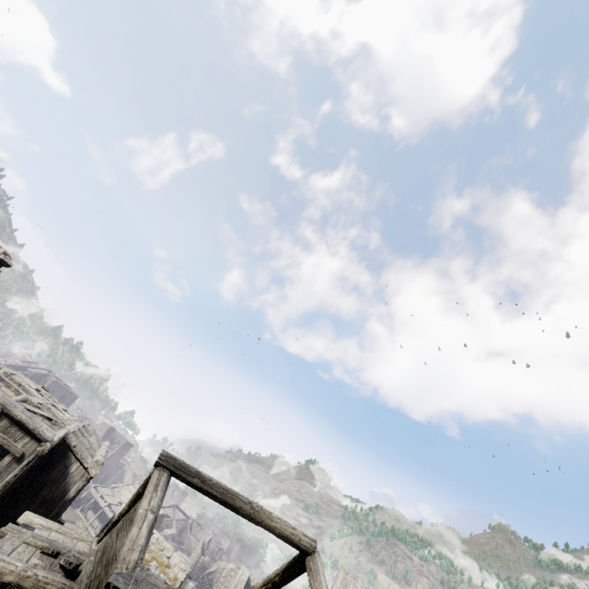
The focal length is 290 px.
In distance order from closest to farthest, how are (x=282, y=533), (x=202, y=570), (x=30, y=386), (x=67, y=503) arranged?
(x=282, y=533)
(x=67, y=503)
(x=30, y=386)
(x=202, y=570)

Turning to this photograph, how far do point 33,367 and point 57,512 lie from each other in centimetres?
5172

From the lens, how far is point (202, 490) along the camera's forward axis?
7.85 metres

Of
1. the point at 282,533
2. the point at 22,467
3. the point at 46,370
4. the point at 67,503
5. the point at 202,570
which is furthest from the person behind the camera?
the point at 46,370

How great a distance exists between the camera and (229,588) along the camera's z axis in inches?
1253

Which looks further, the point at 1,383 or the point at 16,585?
the point at 1,383

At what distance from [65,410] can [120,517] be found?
41.7 feet

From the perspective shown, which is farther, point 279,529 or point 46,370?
point 46,370

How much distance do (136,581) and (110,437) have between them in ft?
244

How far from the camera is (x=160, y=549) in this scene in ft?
61.6

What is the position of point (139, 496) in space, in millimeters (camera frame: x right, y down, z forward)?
(-4180, 5445, 7938)

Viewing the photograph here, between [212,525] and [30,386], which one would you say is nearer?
[30,386]

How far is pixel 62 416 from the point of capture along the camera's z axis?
1612cm

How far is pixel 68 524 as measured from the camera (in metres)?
34.0

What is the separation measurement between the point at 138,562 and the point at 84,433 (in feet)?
52.2

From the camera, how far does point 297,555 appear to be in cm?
841

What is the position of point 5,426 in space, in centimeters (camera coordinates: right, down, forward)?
(-1090, 499, 1112)

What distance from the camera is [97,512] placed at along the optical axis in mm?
40094

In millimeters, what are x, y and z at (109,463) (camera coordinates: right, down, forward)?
(-36856, 33564, 58531)

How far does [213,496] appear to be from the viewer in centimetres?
788

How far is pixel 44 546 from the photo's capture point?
297 inches

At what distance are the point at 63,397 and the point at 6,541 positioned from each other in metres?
58.1

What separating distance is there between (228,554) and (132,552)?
81080mm
